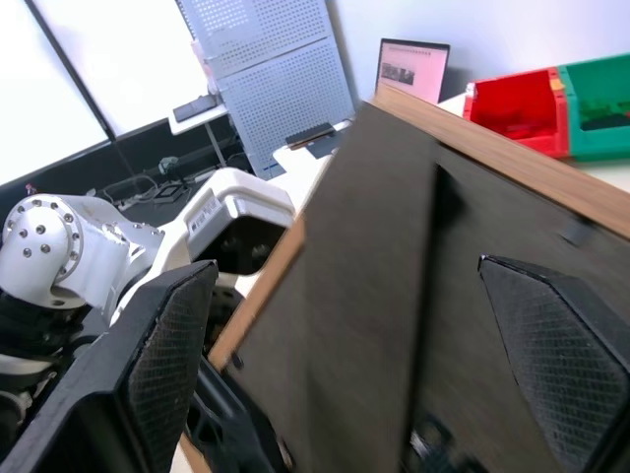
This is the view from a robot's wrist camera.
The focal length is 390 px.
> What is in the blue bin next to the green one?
The bin beside it is red, not blue.
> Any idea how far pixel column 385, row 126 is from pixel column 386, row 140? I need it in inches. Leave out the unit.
0.2
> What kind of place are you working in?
You are in an indoor workspace with white tables and robot equipment.
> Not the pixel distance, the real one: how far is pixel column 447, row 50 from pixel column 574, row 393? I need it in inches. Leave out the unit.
36.5
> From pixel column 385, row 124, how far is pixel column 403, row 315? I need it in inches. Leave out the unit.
2.7
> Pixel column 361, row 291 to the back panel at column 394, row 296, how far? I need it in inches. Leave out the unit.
0.5
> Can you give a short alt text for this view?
A robot gripper's dark fingers in front of a wood-edged dark panel, with a white robot arm at the left.
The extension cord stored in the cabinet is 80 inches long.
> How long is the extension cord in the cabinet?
The extension cord in the cabinet is 80 inches long.
